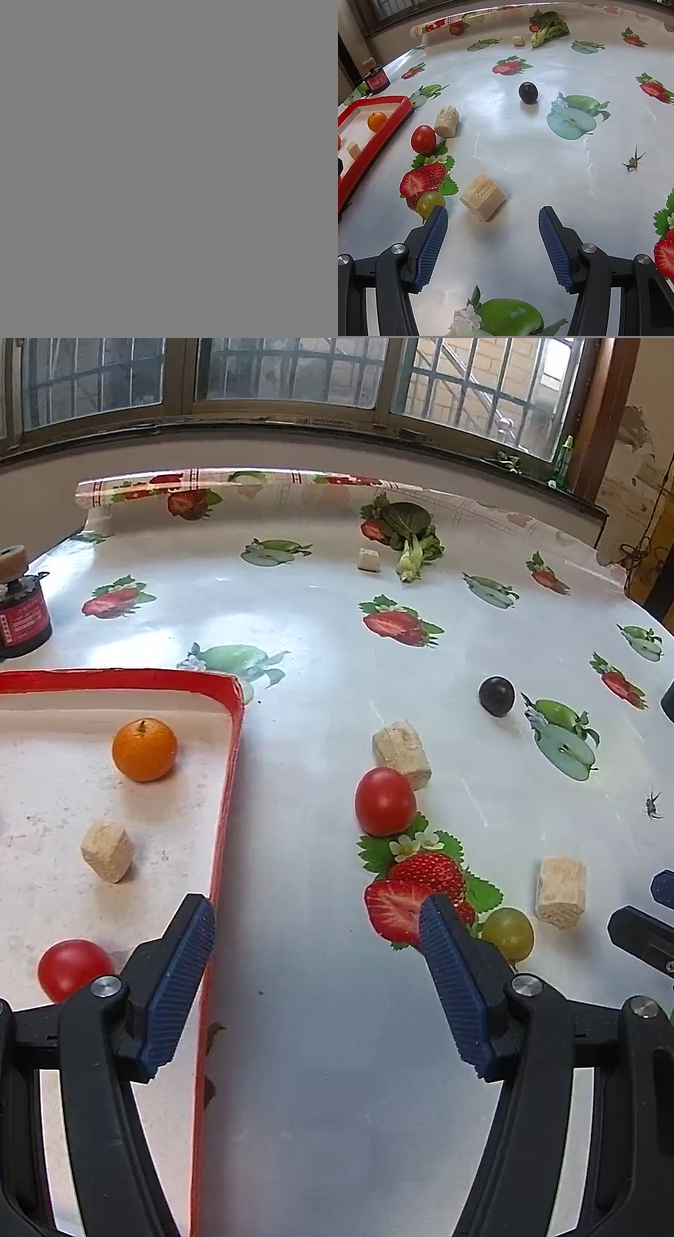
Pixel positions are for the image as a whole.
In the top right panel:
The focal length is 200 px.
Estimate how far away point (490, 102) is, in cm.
27.8
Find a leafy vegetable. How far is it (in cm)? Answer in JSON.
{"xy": [547, 27], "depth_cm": 40.0}
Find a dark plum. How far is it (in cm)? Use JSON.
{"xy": [528, 93], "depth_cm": 24.3}
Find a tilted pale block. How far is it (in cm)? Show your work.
Pixel: (484, 198)
Opposite edges: (470, 211), (496, 183)
Apparent size = √((496 - 470)² + (211 - 183)²) = 38 px
True size ≈ 3.1 cm
Depth = focal length × true size / apparent size = 200 × 3.1 / 38 = 16.3 cm
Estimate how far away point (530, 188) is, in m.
0.18
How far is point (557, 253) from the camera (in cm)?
8.1
